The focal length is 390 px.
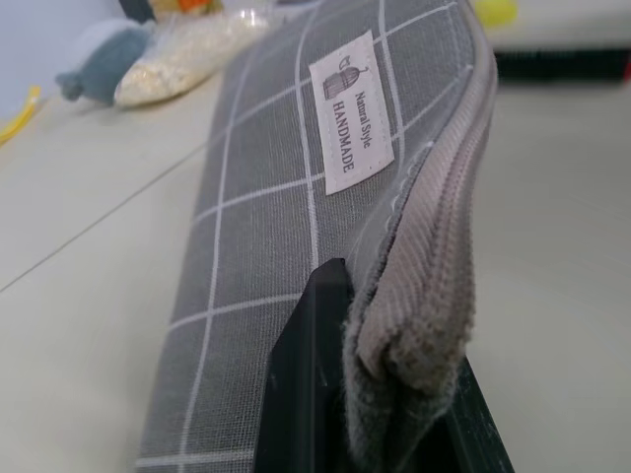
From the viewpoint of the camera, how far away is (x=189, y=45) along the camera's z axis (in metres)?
0.367

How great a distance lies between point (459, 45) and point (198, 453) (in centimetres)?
12.5

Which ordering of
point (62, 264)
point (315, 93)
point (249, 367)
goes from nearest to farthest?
point (249, 367), point (315, 93), point (62, 264)

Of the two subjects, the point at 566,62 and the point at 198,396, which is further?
the point at 566,62

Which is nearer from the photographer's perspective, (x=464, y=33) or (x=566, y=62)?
(x=464, y=33)

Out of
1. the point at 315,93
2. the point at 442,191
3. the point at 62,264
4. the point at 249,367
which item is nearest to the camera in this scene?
the point at 442,191

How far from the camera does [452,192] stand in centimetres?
6.4

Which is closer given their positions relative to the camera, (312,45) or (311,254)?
(311,254)

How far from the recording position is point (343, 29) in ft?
0.457

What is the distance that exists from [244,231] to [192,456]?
0.068 meters

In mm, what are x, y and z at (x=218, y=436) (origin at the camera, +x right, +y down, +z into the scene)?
(-23, 47, 93)

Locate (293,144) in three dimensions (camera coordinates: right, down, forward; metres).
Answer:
(-0.008, -0.033, 0.135)

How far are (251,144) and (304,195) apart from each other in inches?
1.74

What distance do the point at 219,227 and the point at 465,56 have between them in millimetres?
96

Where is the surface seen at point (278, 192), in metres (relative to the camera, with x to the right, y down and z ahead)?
(-0.012, -0.016, 0.130)

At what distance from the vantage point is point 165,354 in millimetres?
124

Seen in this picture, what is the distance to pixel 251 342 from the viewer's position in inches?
4.09

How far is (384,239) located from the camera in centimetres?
6.3

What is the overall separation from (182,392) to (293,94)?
109 millimetres

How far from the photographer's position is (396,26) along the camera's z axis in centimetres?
12.4

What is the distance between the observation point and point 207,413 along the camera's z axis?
3.90 inches

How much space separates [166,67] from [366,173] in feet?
1.032

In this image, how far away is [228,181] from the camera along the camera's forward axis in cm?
15.4
